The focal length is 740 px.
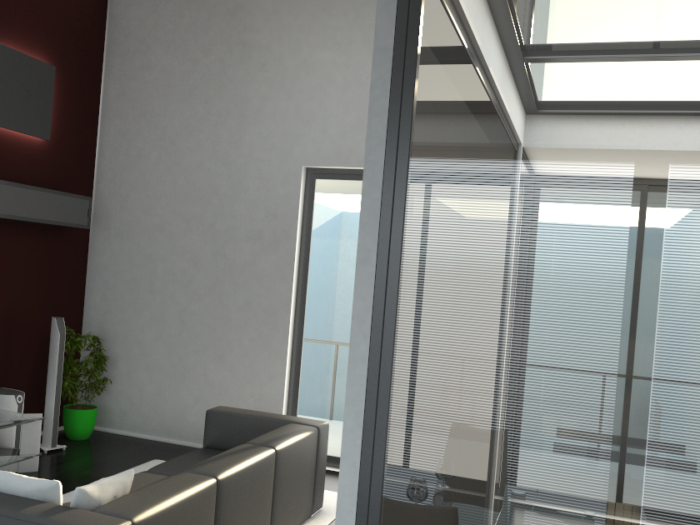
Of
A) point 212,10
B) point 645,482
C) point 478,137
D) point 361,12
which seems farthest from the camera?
point 212,10

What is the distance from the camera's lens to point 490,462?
167 cm

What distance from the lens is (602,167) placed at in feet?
5.34

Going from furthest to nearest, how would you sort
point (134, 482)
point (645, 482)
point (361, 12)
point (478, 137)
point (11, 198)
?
point (361, 12) → point (11, 198) → point (134, 482) → point (478, 137) → point (645, 482)

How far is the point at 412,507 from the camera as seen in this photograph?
1722 millimetres

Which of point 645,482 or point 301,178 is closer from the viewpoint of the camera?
point 645,482

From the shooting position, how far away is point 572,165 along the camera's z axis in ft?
5.39

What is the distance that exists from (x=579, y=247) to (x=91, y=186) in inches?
259

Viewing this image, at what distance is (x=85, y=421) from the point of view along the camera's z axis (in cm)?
679

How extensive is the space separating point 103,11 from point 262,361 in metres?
3.86

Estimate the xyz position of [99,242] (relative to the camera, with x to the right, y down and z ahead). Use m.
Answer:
(-2.52, -0.21, 7.38)

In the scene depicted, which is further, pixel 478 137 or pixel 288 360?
pixel 288 360

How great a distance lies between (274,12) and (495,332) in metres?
5.85

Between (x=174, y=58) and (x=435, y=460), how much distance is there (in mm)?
6295

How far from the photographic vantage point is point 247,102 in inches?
273

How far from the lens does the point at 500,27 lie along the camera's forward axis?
1705 mm

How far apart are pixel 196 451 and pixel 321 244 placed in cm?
228

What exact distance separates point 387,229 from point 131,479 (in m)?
2.29

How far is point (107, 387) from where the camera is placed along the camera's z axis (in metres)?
7.28

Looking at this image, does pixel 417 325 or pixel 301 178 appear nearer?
pixel 417 325

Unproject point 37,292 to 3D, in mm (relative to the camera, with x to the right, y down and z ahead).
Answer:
(-2884, 273, 6757)

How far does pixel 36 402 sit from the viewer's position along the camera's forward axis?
22.4ft

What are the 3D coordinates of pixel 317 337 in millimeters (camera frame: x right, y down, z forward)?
(-302, 690, 6739)
